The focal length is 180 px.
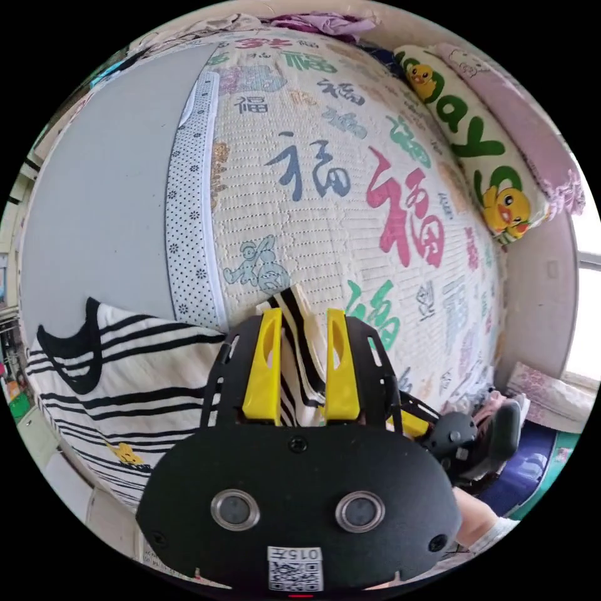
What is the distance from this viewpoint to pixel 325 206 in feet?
0.606

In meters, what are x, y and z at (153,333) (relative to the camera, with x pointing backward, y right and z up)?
(-0.128, -0.142, -0.025)

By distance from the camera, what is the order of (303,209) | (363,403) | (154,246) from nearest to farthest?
(363,403) → (154,246) → (303,209)

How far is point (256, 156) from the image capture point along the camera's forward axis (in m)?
0.156

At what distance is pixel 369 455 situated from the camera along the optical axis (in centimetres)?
4.1

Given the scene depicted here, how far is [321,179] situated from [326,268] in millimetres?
112

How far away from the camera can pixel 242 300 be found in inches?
6.60

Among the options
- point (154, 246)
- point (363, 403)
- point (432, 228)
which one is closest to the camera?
point (363, 403)

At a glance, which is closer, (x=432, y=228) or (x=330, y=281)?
(x=330, y=281)

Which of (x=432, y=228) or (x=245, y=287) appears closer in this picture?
(x=245, y=287)

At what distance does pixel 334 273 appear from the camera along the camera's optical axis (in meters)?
0.194

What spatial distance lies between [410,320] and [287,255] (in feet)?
0.674

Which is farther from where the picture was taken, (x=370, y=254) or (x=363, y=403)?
(x=370, y=254)

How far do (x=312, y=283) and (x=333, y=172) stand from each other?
0.492 ft

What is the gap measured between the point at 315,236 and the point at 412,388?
0.305 meters

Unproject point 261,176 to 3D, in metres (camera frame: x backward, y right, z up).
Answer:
(-0.160, -0.047, 0.145)

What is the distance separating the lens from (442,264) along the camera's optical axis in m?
0.264

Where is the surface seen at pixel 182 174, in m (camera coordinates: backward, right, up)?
(-0.129, -0.131, 0.142)

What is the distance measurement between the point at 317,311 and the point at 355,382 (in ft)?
0.403

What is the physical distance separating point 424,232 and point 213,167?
0.322 m

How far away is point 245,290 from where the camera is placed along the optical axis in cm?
16.8

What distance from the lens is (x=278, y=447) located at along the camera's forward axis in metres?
0.044

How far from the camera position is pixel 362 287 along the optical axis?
206 millimetres
